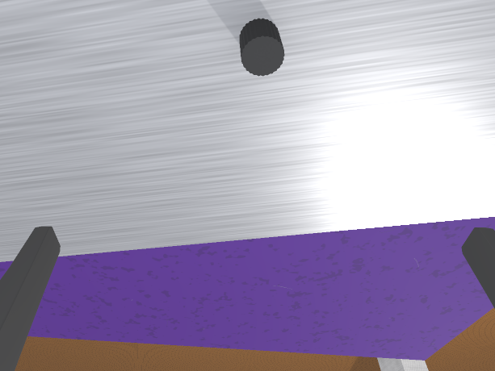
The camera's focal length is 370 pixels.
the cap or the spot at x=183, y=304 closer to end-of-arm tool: The cap
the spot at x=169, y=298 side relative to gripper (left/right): Left
